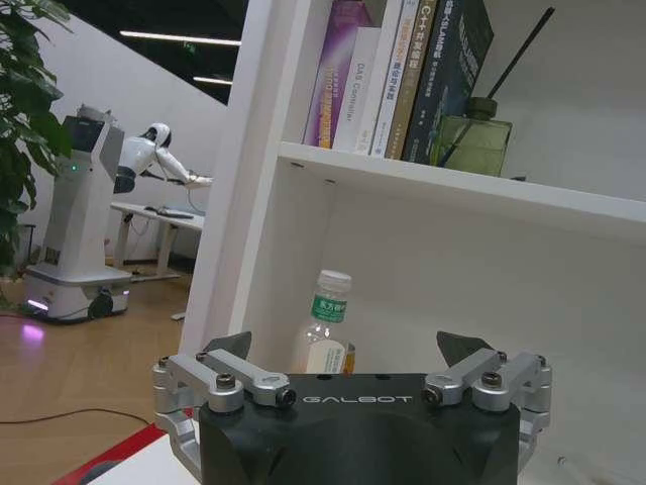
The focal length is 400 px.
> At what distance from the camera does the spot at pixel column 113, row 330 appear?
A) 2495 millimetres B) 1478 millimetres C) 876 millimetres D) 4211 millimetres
A
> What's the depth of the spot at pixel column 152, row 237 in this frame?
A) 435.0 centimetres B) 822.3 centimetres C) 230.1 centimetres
A
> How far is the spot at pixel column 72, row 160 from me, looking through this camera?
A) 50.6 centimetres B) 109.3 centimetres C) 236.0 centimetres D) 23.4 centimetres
C
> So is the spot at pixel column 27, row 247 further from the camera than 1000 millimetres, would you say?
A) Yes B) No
A
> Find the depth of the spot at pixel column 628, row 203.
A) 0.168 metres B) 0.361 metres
B
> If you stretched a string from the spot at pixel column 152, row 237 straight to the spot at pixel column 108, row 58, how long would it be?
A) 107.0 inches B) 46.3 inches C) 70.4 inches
C
